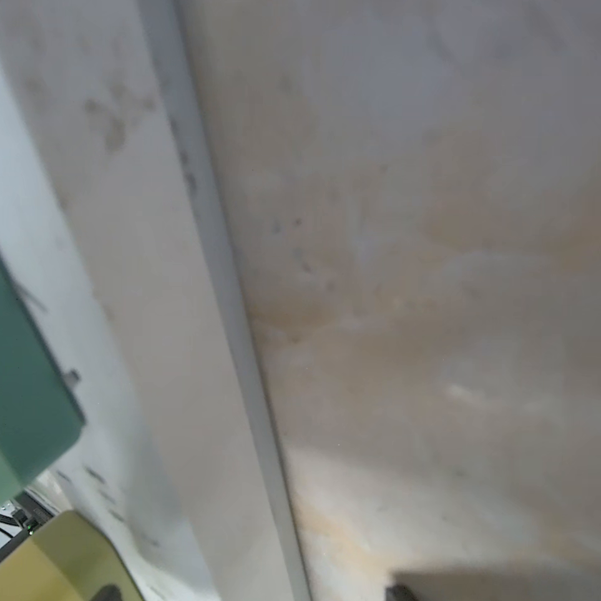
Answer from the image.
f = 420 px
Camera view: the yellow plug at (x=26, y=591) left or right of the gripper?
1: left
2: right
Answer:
1
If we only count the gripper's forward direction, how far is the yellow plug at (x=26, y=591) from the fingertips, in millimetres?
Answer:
6 millimetres.
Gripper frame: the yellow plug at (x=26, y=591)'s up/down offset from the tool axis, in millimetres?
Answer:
Down: 11 millimetres.
